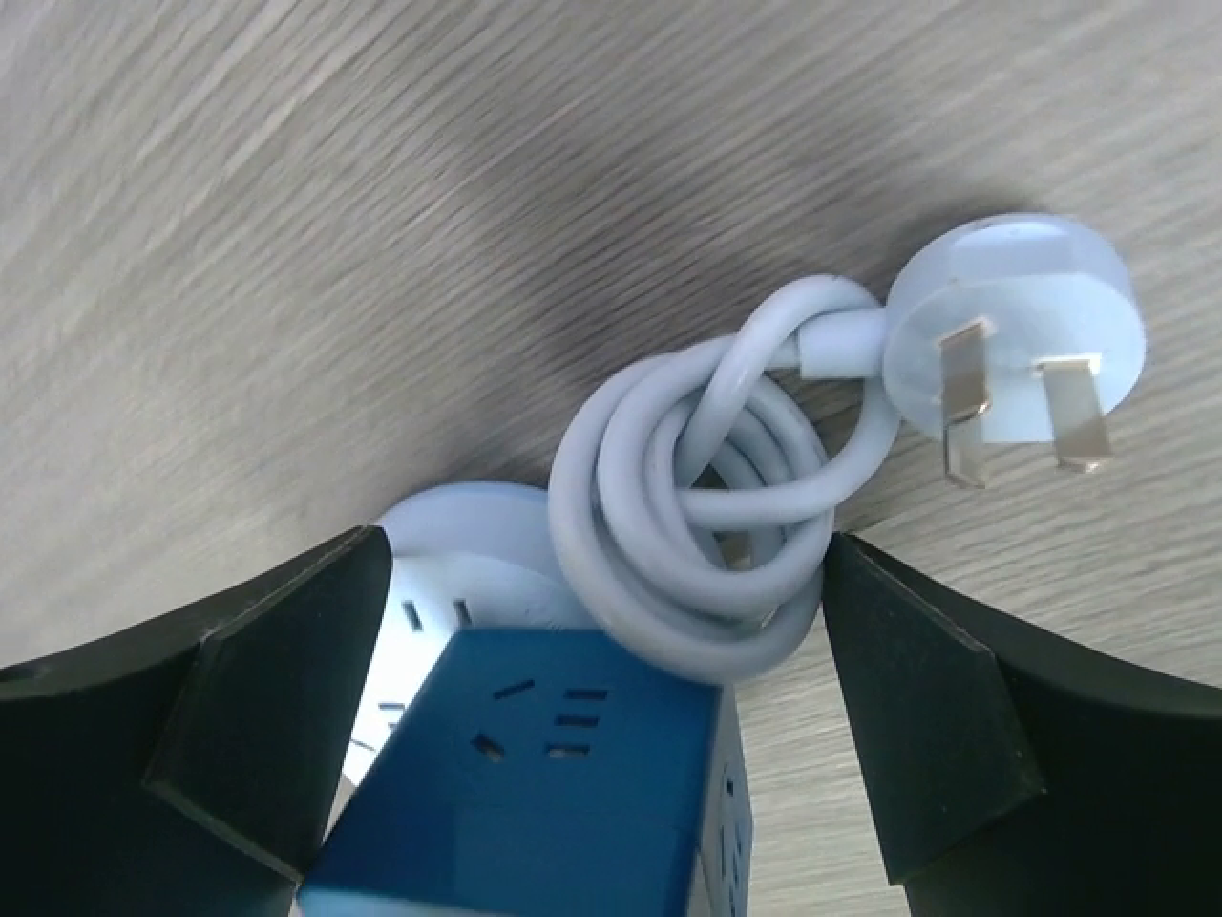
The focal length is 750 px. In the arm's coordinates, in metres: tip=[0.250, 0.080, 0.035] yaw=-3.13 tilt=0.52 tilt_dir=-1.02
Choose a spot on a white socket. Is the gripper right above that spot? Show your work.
White socket: pixel (428, 554)
Spot straight below the gripper: (631, 494)
Gap right in the image ~ -0.035 m
Gap up in the image ~ -0.005 m
Image right, in the arm's axes = (cos(yaw), sin(yaw)) = (cos(-3.13), sin(-3.13)) = (-1.000, -0.012)
Image up, in the arm's axes = (-sin(yaw), cos(yaw)) = (0.012, -1.000)
Move = gap right * image right + gap up * image up = -0.035 * (-1.000, -0.012) + (-0.005) * (0.012, -1.000) = (0.035, 0.005) m
Goal = tip + move = (0.250, 0.080) + (0.035, 0.005) = (0.285, 0.085) m
Distance to move = sqrt(0.035**2 + 0.005**2) = 0.035 m
Lined up (within 0.02 m)? 0.035 >= 0.02, so no
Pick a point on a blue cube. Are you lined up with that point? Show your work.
Blue cube: pixel (554, 784)
Spot straight below the gripper: (631, 494)
Gap right in the image ~ 0.007 m (measured parallel to the ground, though from here the point appears left of the landing spot)
Gap up in the image ~ -0.013 m
Image right, in the arm's axes = (cos(yaw), sin(yaw)) = (cos(-3.13), sin(-3.13)) = (-1.000, -0.012)
Image up, in the arm's axes = (-sin(yaw), cos(yaw)) = (0.012, -1.000)
Move = gap right * image right + gap up * image up = 0.007 * (-1.000, -0.012) + (-0.013) * (0.012, -1.000) = (-0.007, 0.013) m
Goal = tip + move = (0.250, 0.080) + (-0.007, 0.013) = (0.243, 0.093) m
Distance to move = sqrt((-0.007)**2 + 0.013**2) = 0.015 m
Lined up (within 0.02 m)? 0.015 < 0.02, so yes
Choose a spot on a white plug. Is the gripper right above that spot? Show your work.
White plug: pixel (1012, 335)
Spot straight below the gripper: (631, 494)
Gap right in the image ~ 0.064 m
Gap up in the image ~ 0.051 m
Image right, in the arm's axes = (cos(yaw), sin(yaw)) = (cos(-3.13), sin(-3.13)) = (-1.000, -0.012)
Image up, in the arm's axes = (-sin(yaw), cos(yaw)) = (0.012, -1.000)
Move = gap right * image right + gap up * image up = 0.064 * (-1.000, -0.012) + 0.051 * (0.012, -1.000) = (-0.063, -0.052) m
Goal = tip + move = (0.250, 0.080) + (-0.063, -0.052) = (0.187, 0.028) m
Distance to move = sqrt((-0.063)**2 + (-0.052)**2) = 0.082 m
Lined up (within 0.02 m)? 0.082 >= 0.02, so no
